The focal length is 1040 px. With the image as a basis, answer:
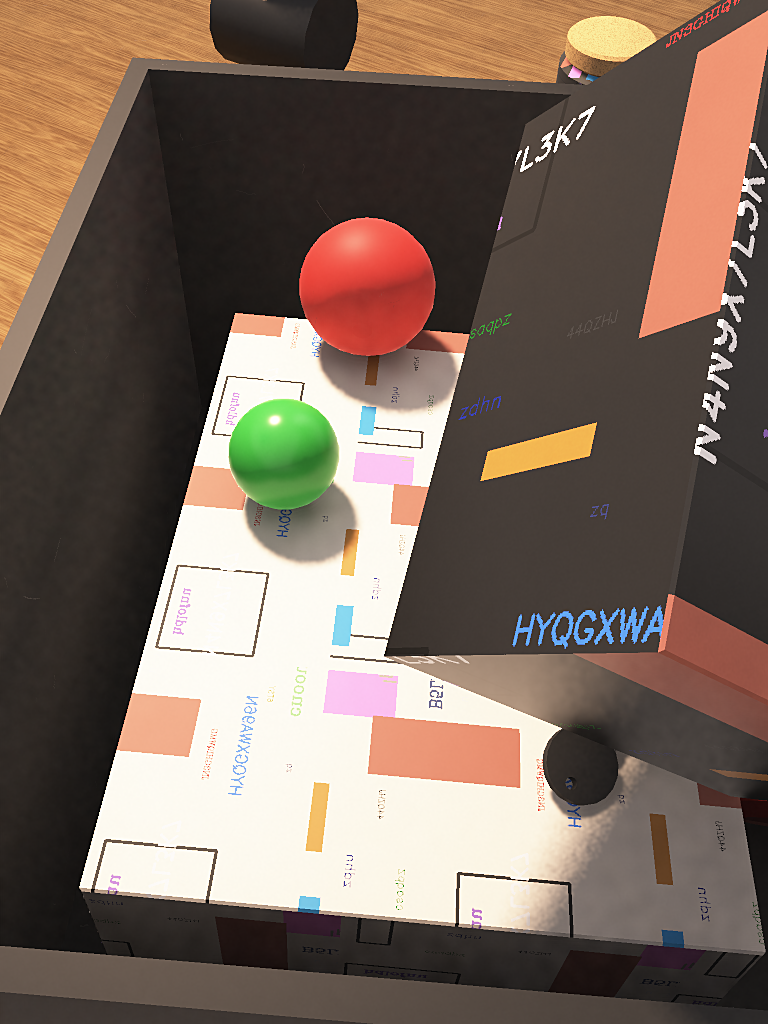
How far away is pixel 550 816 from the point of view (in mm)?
331

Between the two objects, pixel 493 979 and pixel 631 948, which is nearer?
pixel 631 948

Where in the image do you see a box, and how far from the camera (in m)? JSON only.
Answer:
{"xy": [370, 758], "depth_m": 0.341}

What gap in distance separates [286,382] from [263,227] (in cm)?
11.8

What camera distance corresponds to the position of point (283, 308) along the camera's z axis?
0.58 m

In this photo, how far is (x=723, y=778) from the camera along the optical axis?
310 mm

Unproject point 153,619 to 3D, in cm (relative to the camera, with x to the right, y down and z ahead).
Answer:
(-8.3, 3.9, 37.3)

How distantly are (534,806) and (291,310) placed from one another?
0.33 m

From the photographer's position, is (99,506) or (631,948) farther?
(99,506)

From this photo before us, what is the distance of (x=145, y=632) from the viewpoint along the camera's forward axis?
1.766 feet

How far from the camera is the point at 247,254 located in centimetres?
55.0

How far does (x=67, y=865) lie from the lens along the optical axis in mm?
439

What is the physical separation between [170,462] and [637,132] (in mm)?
359

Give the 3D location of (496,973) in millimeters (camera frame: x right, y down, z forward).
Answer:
(36, 148, 335)

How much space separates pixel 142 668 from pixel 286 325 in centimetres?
19.5

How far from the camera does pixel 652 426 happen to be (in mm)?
221

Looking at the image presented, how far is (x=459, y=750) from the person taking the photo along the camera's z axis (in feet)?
1.13

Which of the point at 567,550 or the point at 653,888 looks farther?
the point at 653,888
